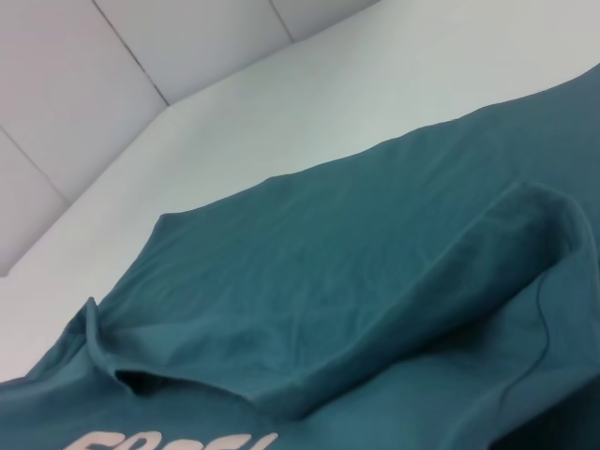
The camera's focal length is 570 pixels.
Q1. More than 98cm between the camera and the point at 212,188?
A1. No.

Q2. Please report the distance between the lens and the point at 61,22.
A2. ~120.8cm.

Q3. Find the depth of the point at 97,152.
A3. ~123.4cm.

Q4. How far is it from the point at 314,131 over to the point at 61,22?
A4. ~79.2cm.

